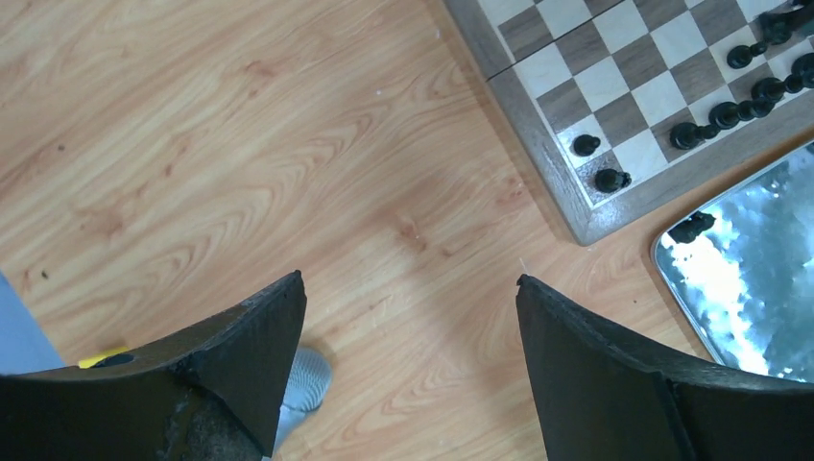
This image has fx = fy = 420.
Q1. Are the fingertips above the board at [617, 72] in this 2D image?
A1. No.

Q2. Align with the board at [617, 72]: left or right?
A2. Right, judging by the image.

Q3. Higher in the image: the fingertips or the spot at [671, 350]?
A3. The fingertips are higher in the image.

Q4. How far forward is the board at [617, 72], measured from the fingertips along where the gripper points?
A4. 198 mm in the pointing direction.

